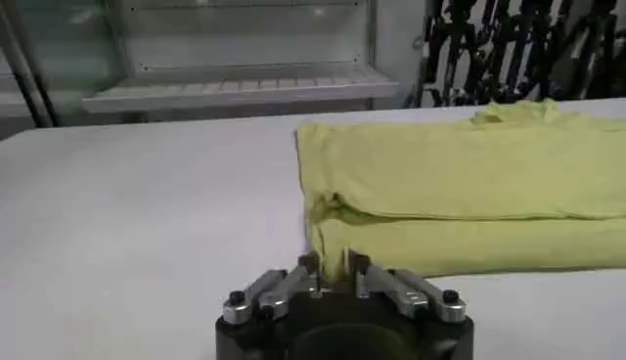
Operator: Which is further off, the T-shirt at (460, 185) or pixel (94, 50)?
Robot: Looks like pixel (94, 50).
Operator: Quick one: depth of pixel (122, 102), in inches?
Robot: Roughly 34.8 inches from the viewpoint.
Operator: Say the depth of pixel (465, 29). In inches, please.
Robot: It's roughly 40.0 inches from the lens.
Operator: Find the distance between pixel (167, 241) and the camera. In inches, please.
Robot: Looks like 10.0 inches.
Operator: Which of pixel (599, 333) or pixel (230, 78) is the shorter distance from the camera?
Robot: Pixel (599, 333) is nearer.
Operator: How far away from the viewer does pixel (129, 24) sit, in inches?
Robot: 43.8 inches or so.
Operator: What's the distance between pixel (167, 241) and the T-shirt at (460, 185), in inches?
Robot: About 10.7 inches.
Operator: Give the 3D distance separating pixel (129, 24) and pixel (230, 78). In inches, please.
Robot: Approximately 16.8 inches.
